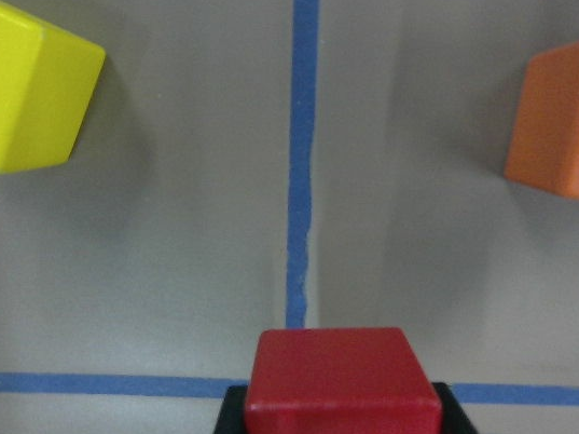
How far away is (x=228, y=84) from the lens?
20.4 centimetres

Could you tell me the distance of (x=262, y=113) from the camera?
0.205 meters

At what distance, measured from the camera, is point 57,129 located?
18.9 cm

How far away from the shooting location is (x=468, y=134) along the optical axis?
0.202m

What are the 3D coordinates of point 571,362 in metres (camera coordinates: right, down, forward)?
(0.126, 0.064, 0.218)

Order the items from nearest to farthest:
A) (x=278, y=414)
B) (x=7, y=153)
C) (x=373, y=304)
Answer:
1. (x=278, y=414)
2. (x=7, y=153)
3. (x=373, y=304)

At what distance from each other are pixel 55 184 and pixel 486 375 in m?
0.206

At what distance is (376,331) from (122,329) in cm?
12.0

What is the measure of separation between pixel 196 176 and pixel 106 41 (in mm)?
64

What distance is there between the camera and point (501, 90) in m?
0.198

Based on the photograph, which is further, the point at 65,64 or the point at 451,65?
the point at 451,65

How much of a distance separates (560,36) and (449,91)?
46 mm

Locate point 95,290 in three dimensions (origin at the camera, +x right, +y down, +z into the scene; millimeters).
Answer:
(-86, 33, 223)

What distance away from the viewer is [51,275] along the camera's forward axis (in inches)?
8.75

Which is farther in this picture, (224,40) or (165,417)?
(165,417)

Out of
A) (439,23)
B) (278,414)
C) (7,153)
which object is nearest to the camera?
(278,414)

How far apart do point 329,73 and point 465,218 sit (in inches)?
3.22

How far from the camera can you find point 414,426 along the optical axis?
126mm

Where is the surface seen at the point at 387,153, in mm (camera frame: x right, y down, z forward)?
(40, -26, 205)

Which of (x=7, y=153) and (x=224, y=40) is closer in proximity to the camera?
(x=7, y=153)

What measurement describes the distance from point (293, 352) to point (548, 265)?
0.125 meters

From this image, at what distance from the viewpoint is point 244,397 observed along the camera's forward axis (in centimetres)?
14.4

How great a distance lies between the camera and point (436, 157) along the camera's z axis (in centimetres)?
20.4
